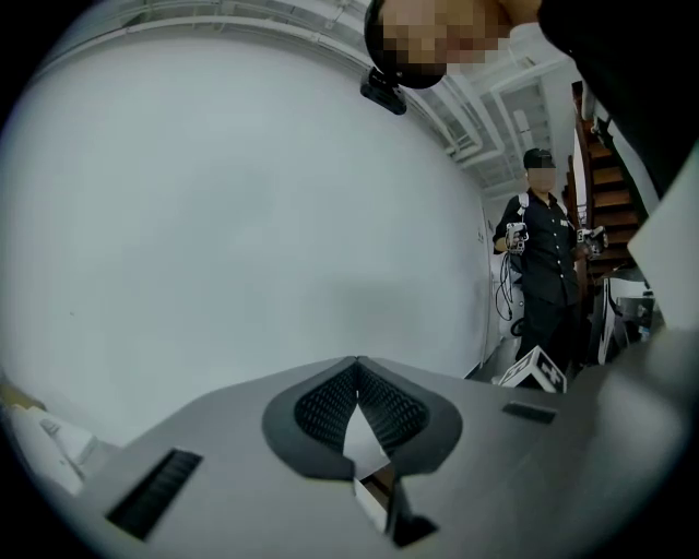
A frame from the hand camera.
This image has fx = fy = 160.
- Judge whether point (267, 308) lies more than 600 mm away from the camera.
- No
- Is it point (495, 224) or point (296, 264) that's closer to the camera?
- Point (296, 264)
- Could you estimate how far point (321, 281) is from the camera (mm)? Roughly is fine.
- Roughly 544 mm
